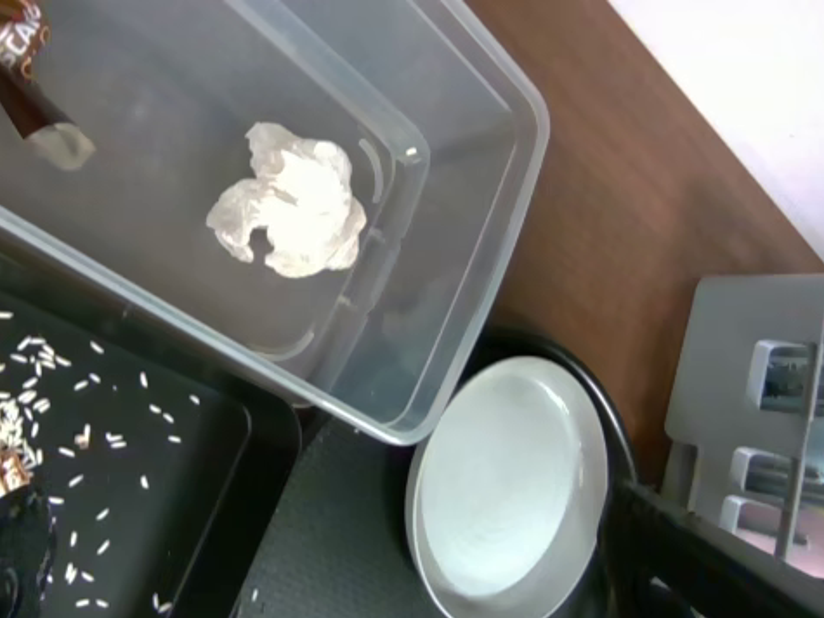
How far should the hand move laterally to line up with the black tray at (184, 526)?
=> left by 7 cm
I'd like to know the vertical offset, gripper frame, from my fingers' line to the black tray at (184, 526).
=> down by 15 cm
How much farther forward along the gripper's pointing direction is the black tray at (184, 526) than the fingertips?
=> 14 cm
